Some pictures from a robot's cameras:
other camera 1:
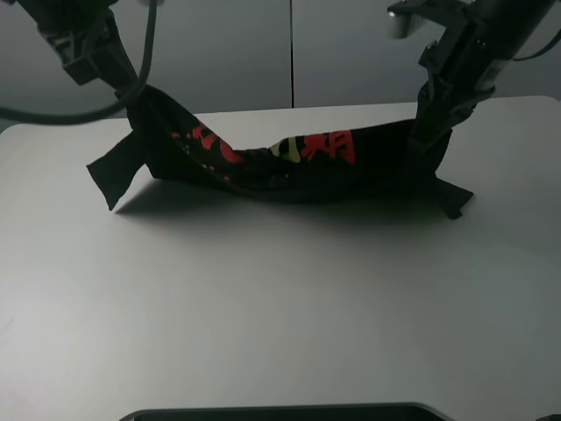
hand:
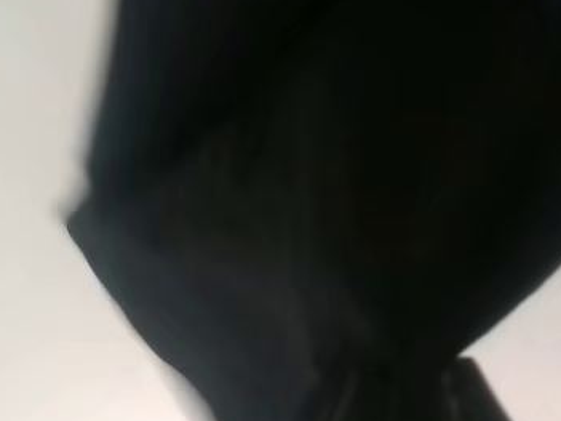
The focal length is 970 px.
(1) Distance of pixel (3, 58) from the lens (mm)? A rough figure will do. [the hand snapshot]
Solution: 384 mm
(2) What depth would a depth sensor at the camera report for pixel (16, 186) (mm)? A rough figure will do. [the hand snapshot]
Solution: 389 mm
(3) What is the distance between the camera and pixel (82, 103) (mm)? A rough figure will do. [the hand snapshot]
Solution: 377 mm
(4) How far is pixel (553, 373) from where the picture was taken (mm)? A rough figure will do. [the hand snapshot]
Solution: 346 mm
